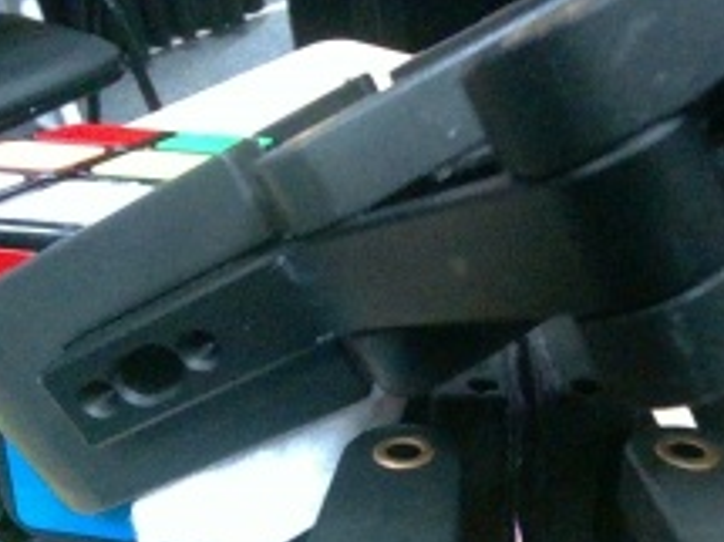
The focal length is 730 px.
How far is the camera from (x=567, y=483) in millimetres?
86

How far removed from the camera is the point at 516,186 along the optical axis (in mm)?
34

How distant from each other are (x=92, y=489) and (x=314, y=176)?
33 mm

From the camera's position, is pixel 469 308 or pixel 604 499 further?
pixel 604 499

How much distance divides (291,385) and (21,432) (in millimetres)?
22

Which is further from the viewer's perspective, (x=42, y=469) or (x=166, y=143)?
(x=166, y=143)

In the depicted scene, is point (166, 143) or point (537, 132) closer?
point (537, 132)

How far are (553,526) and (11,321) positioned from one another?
0.066 metres

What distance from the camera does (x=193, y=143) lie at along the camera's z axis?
3.68 inches

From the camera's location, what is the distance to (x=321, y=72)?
0.526m

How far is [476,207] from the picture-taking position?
0.036m

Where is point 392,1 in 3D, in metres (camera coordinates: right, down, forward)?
(0.052, -0.430, 1.195)

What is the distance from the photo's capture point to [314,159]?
0.138 feet

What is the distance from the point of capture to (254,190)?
1.92 inches

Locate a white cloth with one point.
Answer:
(264, 493)

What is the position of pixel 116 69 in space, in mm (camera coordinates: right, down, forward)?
(-357, -296, 1133)

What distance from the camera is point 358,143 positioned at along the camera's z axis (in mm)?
42
